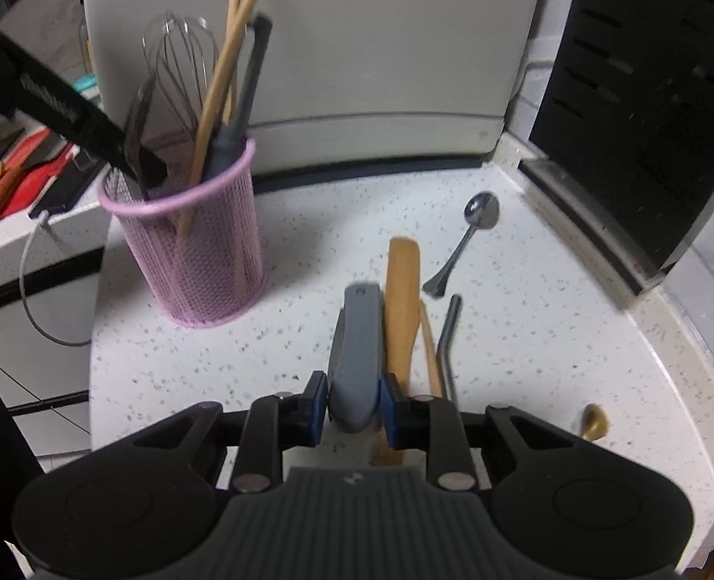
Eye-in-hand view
- please estimate depth for the grey handle at (355, 352)
Answer in cm. Reply in plain English.
- I'd estimate 15 centimeters.
- Quick sanity check: the silver spoon at (477, 217) more than 50 centimeters out from the camera?
- No.
- Give me the depth of the surface at (315, 73). Answer in cm. Reply in plain English.
- Close to 21 centimeters.
- Tell me how far into the scene the bent metal straw at (447, 338) sits, measured from the camera. Answer in cm. Reply in plain English.
- Its depth is about 19 centimeters.
- What's the distance to the white appliance at (360, 54) from the camera position? Answer in cm. Reply in plain English.
- I'd say 21 centimeters.
